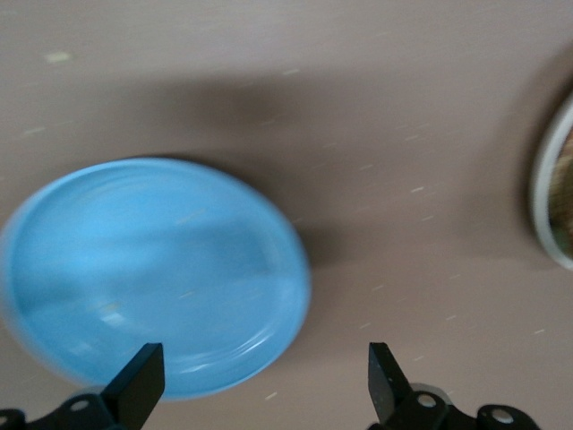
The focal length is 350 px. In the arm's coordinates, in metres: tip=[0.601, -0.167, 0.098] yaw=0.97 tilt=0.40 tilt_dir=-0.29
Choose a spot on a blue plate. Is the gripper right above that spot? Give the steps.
Blue plate: pixel (132, 253)
Going straight down, the gripper lands at: (256, 243)
Error right in the picture ≈ -0.089 m
Error up in the picture ≈ -0.001 m
Picture right, in the arm's axes = (cos(yaw), sin(yaw)) = (cos(0.97), sin(0.97)) = (0.565, 0.825)
Picture up, in the arm's axes = (-sin(yaw), cos(yaw)) = (-0.825, 0.565)
Move = error right × picture right + error up × picture up = -0.089 × (0.565, 0.825) + (-0.001) × (-0.825, 0.565) = (-0.049, -0.074) m
Goal = tip + move = (0.601, -0.167) + (-0.049, -0.074) = (0.552, -0.241) m
Length of the move = √((-0.049)² + (-0.074)²) = 0.089 m
Lined up (within 0.02 m)? 0.089 ≥ 0.02, so no
